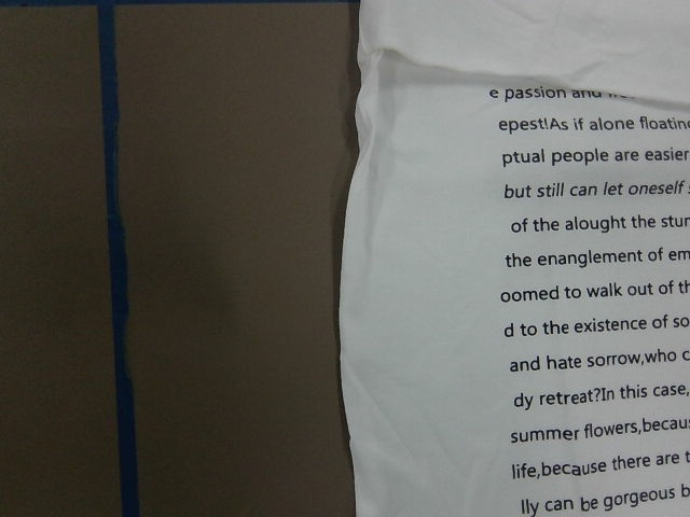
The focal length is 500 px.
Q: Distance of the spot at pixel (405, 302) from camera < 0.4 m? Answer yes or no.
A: yes
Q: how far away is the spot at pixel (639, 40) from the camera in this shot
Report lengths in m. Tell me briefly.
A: The camera sees the spot at pixel (639, 40) at a depth of 0.338 m.
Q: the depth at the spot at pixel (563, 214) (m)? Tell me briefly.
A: The spot at pixel (563, 214) has a depth from the camera of 0.328 m.
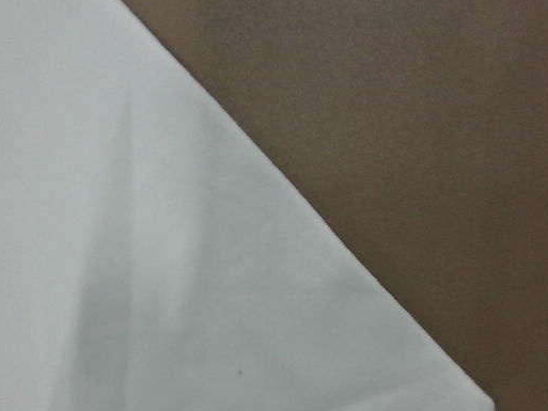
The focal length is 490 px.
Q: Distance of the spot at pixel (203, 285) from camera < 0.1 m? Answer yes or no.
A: no
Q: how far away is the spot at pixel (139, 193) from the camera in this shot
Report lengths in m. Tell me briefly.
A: The camera sees the spot at pixel (139, 193) at a depth of 0.159 m.
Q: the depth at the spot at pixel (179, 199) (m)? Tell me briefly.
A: The spot at pixel (179, 199) has a depth from the camera of 0.159 m.
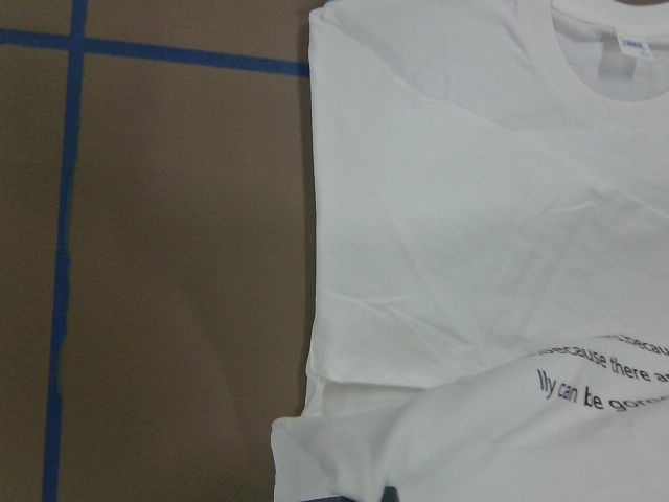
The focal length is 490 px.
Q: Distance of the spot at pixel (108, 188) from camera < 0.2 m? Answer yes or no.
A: no
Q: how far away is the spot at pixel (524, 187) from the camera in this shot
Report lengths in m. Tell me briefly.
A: The camera sees the spot at pixel (524, 187) at a depth of 0.376 m.
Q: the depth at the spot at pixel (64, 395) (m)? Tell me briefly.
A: The spot at pixel (64, 395) has a depth from the camera of 0.330 m.
